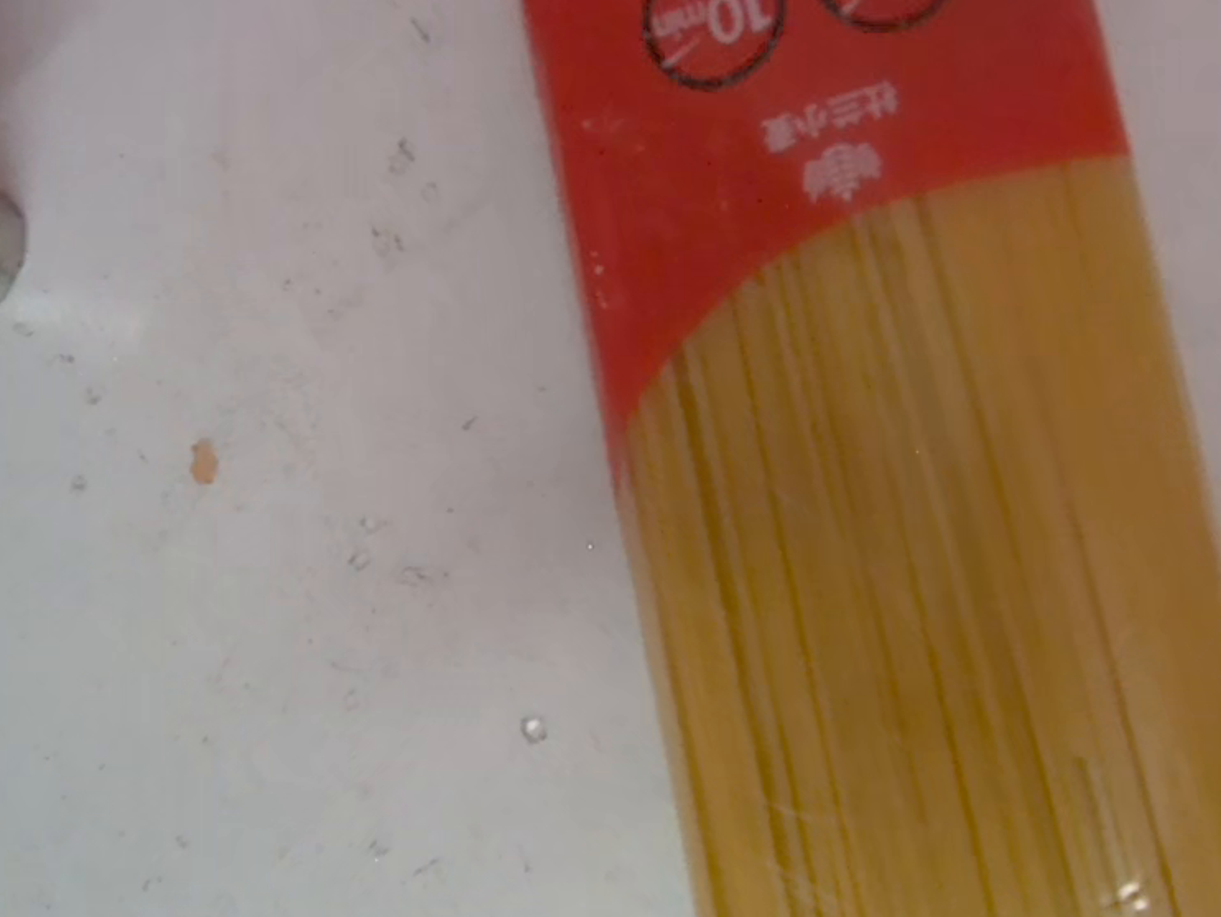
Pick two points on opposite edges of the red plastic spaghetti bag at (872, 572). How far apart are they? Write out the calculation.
Real size ≈ 7.7 cm
Opposite edges: (643, 619), (1204, 504)
Size in pixels = √((1204 − 643)² + (619 − 504)²) = 573 px
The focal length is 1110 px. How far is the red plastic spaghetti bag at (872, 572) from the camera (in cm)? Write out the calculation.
Depth = focal length × real size ÷ size in pixels = 1110 × 7.7 ÷ 573 = 14.9 cm
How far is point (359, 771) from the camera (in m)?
0.193
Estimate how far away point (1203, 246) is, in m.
0.169
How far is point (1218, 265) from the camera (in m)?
0.169
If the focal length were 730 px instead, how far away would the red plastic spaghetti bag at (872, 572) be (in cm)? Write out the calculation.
Depth = focal length × real size ÷ size in pixels = 730 × 7.7 ÷ 573 = 9.8 cm
